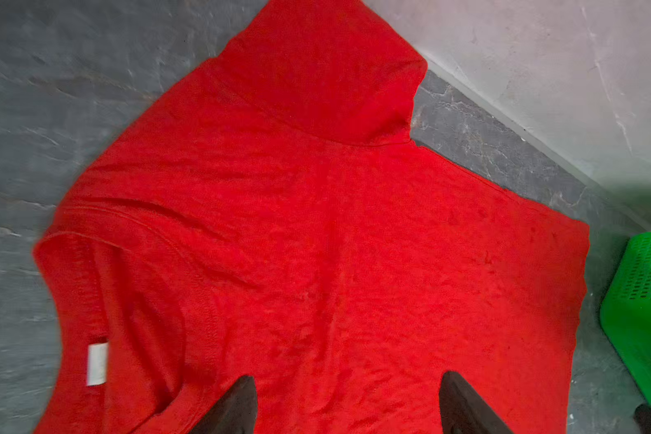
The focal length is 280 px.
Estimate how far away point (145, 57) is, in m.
0.22
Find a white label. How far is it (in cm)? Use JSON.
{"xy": [98, 351], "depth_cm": 19.8}
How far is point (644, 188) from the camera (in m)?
0.47
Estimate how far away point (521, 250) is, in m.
0.38
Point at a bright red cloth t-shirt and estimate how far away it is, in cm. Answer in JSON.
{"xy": [273, 244], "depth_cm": 25.2}
